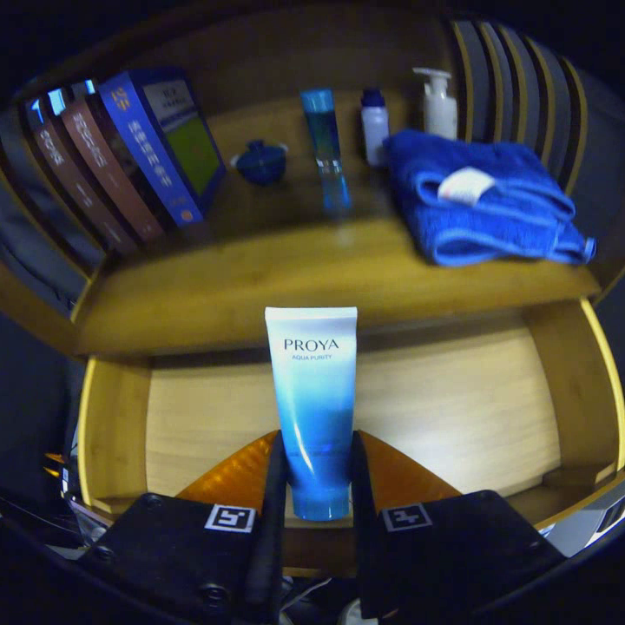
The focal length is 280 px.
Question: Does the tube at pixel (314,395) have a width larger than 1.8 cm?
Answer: yep

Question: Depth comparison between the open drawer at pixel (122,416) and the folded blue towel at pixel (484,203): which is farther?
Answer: the open drawer

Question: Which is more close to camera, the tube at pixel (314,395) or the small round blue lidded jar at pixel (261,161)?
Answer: the tube

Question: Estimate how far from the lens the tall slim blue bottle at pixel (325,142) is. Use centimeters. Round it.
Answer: roughly 29 cm

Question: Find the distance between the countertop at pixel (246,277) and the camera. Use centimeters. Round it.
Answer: roughly 24 cm

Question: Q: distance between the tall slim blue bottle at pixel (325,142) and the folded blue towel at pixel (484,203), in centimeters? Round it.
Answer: roughly 23 cm

